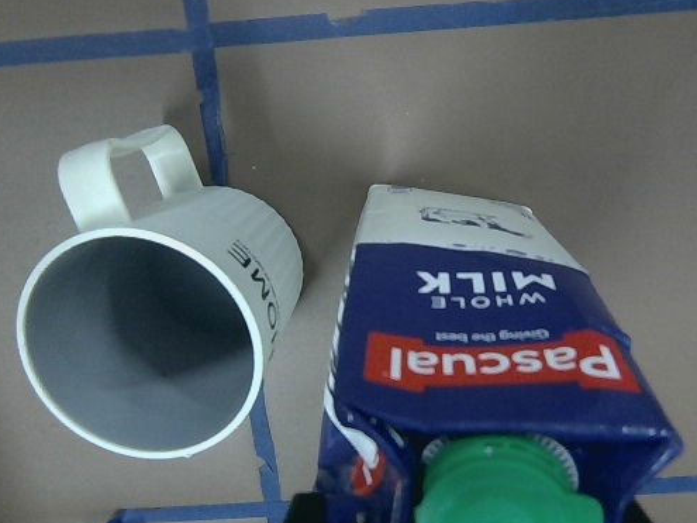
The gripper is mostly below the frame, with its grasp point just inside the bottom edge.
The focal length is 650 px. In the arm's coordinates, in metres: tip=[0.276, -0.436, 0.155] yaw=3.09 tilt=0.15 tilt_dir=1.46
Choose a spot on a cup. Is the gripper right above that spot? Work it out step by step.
Cup: at (152, 316)
Going straight down, the gripper lands at: (459, 520)
Error right in the image ≈ -0.130 m
Error up in the image ≈ 0.010 m
Image right, in the arm's axes = (cos(yaw), sin(yaw)) = (cos(3.09), sin(3.09)) = (-0.999, 0.052)
Image up, in the arm's axes = (-sin(yaw), cos(yaw)) = (-0.052, -0.999)
Move = error right × image right + error up × image up = -0.130 × (-0.999, 0.052) + 0.010 × (-0.052, -0.999) = (0.129, -0.017) m
Goal = tip + move = (0.276, -0.436) + (0.129, -0.017) = (0.405, -0.453) m
Length of the move = √(0.129² + (-0.017)²) = 0.130 m
Lined up (within 0.02 m)? 0.130 ≥ 0.02, so no
